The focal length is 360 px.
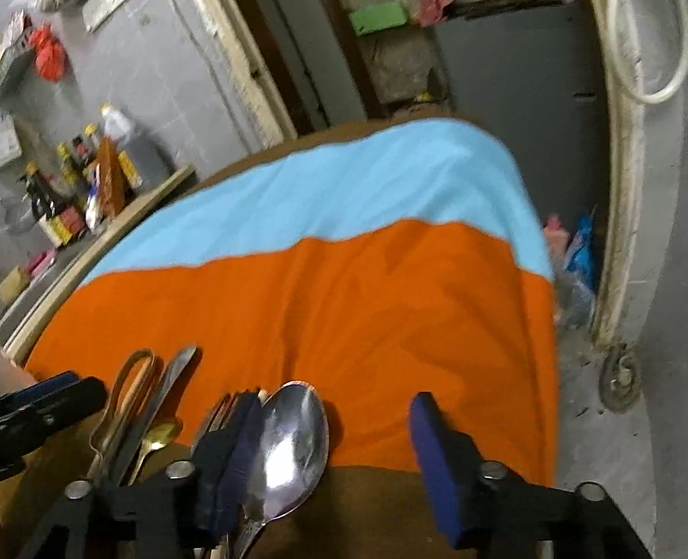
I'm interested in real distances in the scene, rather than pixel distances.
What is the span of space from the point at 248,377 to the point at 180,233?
0.775 feet

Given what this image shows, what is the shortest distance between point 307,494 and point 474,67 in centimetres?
99.2

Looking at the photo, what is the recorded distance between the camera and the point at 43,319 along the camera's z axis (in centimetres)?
42.6

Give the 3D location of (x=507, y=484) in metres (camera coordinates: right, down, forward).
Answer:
(0.039, 0.047, 0.067)

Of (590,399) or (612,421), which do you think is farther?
(590,399)

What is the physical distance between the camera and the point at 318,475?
4.58 inches

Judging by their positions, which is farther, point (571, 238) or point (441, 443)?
point (571, 238)

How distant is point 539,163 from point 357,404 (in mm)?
1039

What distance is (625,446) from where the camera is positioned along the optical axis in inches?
23.20

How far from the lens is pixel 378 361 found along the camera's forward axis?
158 millimetres

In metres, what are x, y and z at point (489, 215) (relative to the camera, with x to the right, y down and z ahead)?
(0.097, -0.044, 0.224)

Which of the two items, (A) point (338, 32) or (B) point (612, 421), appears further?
(A) point (338, 32)

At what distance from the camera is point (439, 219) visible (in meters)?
0.22

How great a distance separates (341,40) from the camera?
1.51 m

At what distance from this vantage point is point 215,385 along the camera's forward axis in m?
0.18

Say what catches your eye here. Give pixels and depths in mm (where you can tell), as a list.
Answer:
- fork (220, 413)
- bare floor (605, 451): 608 mm
- scissors (127, 390): 193 mm
- gold spoon (159, 439): 155 mm
- steel spoon (292, 448): 122 mm

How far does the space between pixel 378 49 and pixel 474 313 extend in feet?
6.15

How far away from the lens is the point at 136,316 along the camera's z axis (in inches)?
10.57
